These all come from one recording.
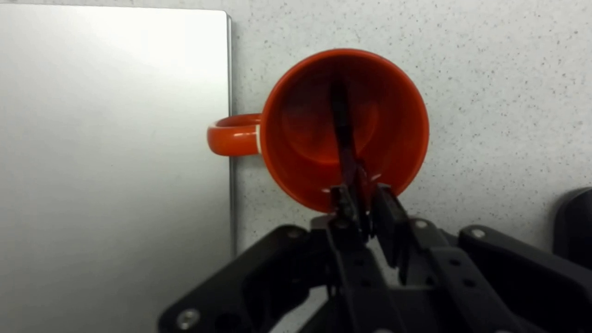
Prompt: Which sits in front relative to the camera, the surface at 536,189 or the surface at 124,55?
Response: The surface at 124,55.

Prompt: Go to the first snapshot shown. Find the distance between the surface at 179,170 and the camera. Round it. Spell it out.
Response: Twenty-five centimetres.

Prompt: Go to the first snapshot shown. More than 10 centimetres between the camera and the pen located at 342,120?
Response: Yes.

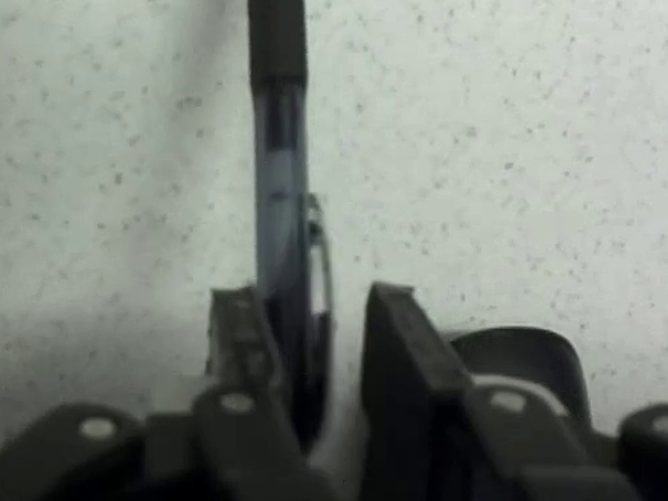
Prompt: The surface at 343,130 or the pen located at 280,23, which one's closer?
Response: The pen located at 280,23.

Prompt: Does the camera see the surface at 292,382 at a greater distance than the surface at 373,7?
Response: No.

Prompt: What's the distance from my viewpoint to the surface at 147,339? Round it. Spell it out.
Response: Twenty-three centimetres.

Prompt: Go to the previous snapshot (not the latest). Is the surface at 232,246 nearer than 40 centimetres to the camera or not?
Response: Yes.

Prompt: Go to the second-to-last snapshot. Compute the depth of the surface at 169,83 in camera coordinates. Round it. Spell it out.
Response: Twenty-four centimetres.

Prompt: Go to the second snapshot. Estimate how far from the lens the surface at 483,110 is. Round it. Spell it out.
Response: Twenty-six centimetres.

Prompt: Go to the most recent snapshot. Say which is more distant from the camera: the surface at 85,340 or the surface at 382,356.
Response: The surface at 85,340.

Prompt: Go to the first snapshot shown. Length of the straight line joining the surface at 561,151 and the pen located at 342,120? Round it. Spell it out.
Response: Nineteen centimetres.

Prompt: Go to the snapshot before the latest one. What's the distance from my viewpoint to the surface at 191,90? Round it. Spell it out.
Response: Twenty-four centimetres.

